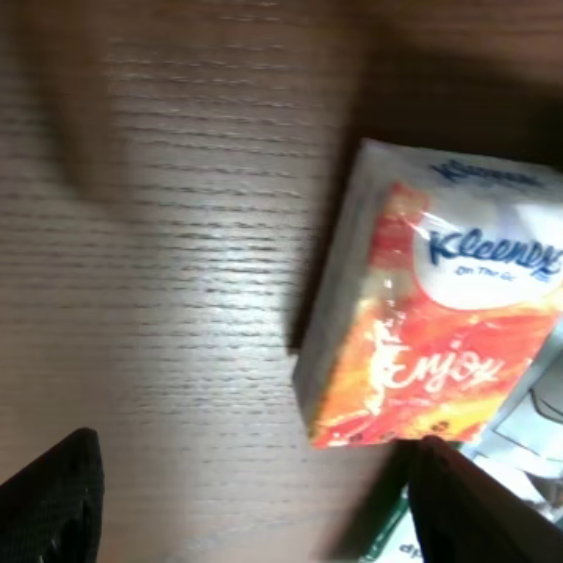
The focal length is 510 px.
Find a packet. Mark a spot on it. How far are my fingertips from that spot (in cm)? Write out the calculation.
Where the fingertips would meet: at (257, 462), depth ≈ 9.5 cm
Packet: at (471, 240), depth ≈ 9.2 cm
Forward = object depth - fingertip depth = 9.2 - 9.5 = -0.3 cm
Right of the fingertips ≈ 3.9 cm
Down from the fingertips ≈ -4.1 cm
Total distance = sqrt(forward^2 + right^2 + down^2) = sqrt((-0.3)^2 + 3.9^2 + (-4.1)^2) = 5.7 cm
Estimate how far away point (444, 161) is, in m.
0.10
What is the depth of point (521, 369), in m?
0.12
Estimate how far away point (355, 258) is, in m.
0.10
